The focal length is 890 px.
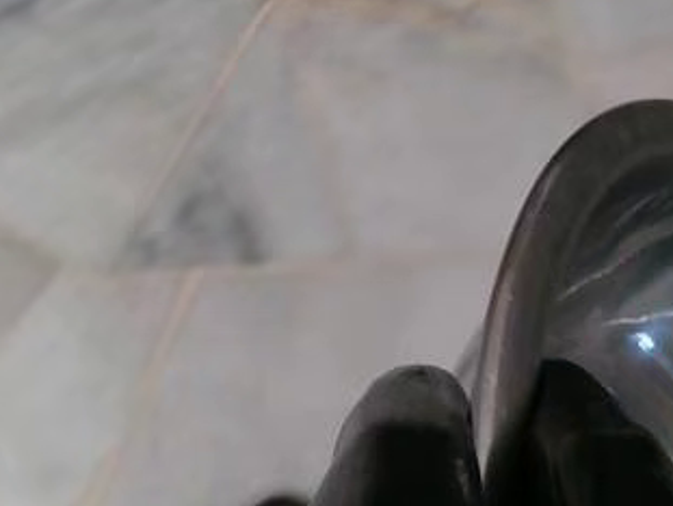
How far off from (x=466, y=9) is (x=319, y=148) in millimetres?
198

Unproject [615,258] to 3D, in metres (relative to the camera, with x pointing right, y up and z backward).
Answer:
(0.048, -0.001, -0.149)

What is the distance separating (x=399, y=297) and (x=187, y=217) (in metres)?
0.177

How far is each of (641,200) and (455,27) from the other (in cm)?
67.9

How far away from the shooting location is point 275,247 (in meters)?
0.702

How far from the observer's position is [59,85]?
714 millimetres

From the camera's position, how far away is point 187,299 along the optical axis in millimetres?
685

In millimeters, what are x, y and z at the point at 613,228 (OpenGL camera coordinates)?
(45, 4, -139)

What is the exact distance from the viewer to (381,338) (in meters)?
0.696

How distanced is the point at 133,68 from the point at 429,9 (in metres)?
0.258

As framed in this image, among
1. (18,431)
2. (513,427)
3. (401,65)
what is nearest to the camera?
(513,427)

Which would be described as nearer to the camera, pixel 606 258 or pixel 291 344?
pixel 606 258

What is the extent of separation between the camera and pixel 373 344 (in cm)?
69.4

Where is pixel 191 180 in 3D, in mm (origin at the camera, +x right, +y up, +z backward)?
(-112, 55, -707)

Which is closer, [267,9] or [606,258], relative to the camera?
[606,258]

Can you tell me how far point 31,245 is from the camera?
68.2cm

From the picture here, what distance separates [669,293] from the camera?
16.5cm

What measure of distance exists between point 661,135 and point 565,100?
0.697m

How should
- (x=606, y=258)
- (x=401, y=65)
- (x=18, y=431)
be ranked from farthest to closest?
(x=401, y=65), (x=18, y=431), (x=606, y=258)

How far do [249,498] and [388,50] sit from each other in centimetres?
38.8

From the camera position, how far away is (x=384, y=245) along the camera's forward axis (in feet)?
2.348

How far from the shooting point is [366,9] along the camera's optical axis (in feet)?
2.524

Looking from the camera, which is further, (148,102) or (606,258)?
(148,102)
